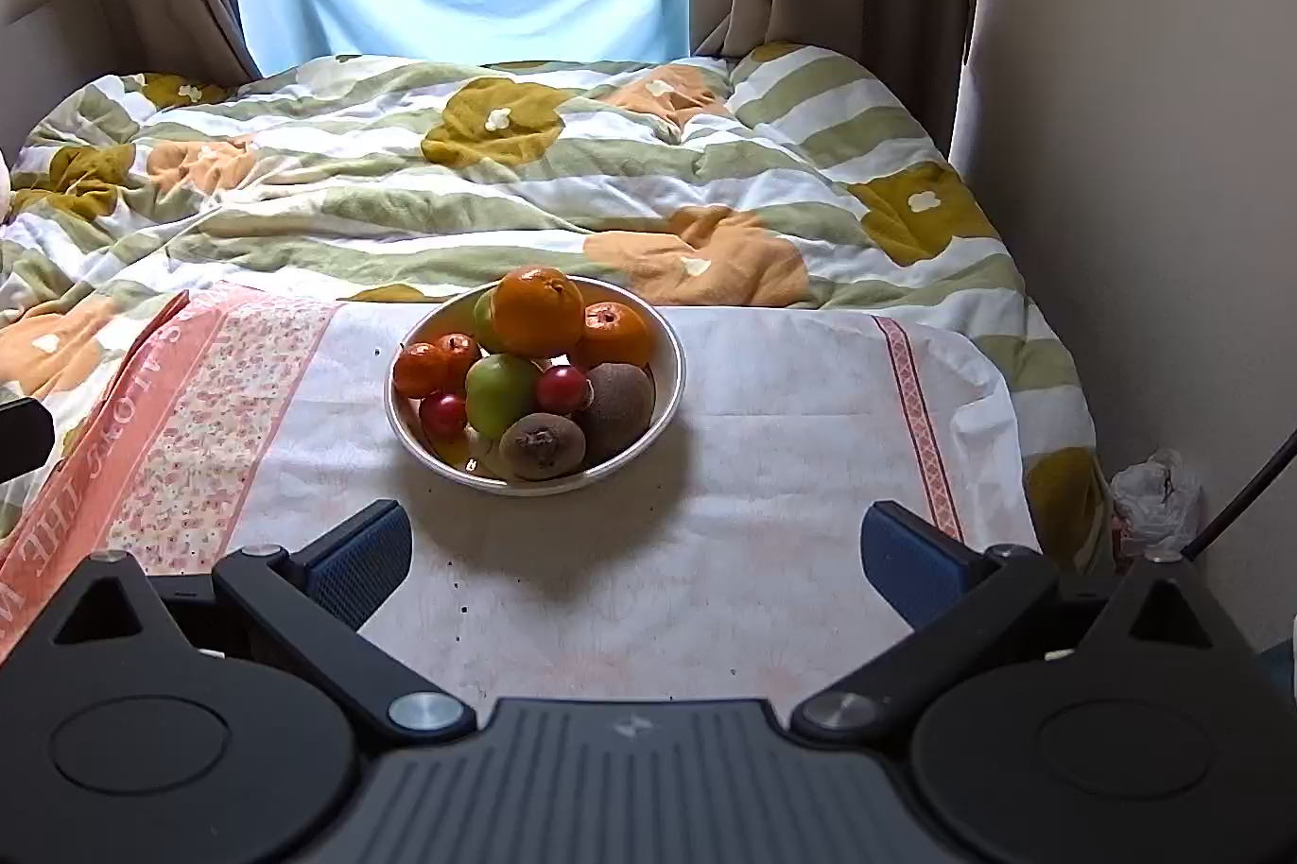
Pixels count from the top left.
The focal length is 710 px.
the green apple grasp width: 4.4 centimetres
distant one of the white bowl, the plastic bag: The plastic bag
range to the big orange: 42.4 centimetres
